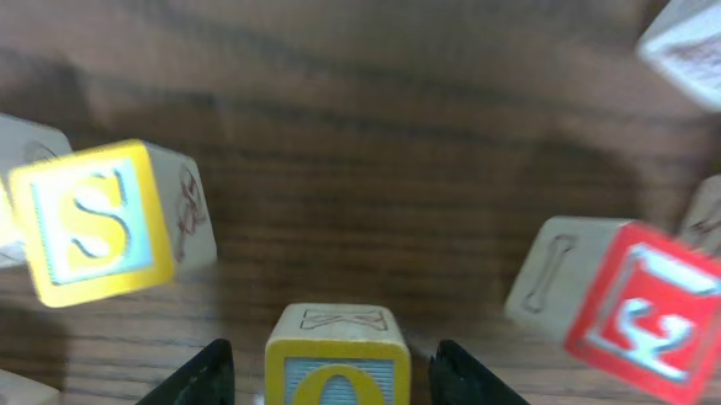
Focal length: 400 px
Can you see if the cube at 615,291 is left of the fingertips?
no

what in-plane offset gets the end effector aligned with the block at 339,361 in the wrist cam view
right by 0.3cm, up by 1.0cm

In the wrist cam view, is the cube at 615,291 up or down from where the gripper points, and by how much?
up by 2.4cm

